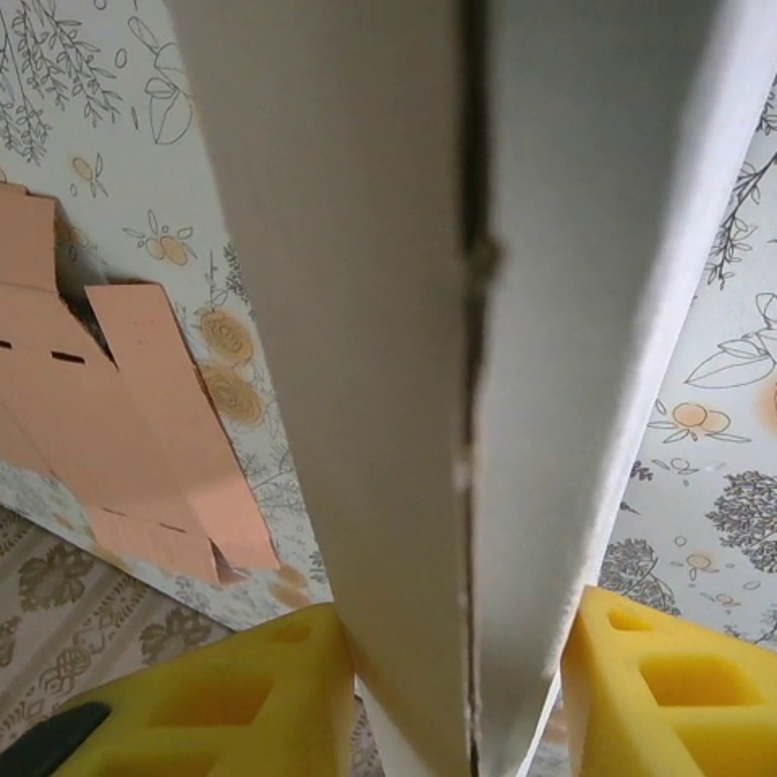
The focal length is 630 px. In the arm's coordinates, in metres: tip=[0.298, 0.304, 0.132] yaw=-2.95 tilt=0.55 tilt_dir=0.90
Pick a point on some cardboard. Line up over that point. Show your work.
Cardboard: pixel (33, 392)
Going straight down, the gripper lands at: (457, 628)
Offset right in the picture: about -0.288 m
Offset up in the picture: about -0.145 m (measured in the arm's xy plane; from this camera angle, the point appears above the landing spot)
Picture right, in the arm's axes = (cos(yaw), sin(yaw)) = (cos(-2.95), sin(-2.95)) = (-0.982, -0.190)
Picture up, in the arm's axes = (-sin(yaw), cos(yaw)) = (0.190, -0.982)
Move = offset right * picture right + offset up * picture up = -0.288 * (-0.982, -0.190) + (-0.145) * (0.190, -0.982) = (0.255, 0.197) m
Target = tip + move = (0.298, 0.304) + (0.255, 0.197) = (0.553, 0.501) m
Distance to move = sqrt(0.255^2 + 0.197^2) = 0.322 m
Lined up to begin with (within 0.02 m)? 0.322 >= 0.02, so no
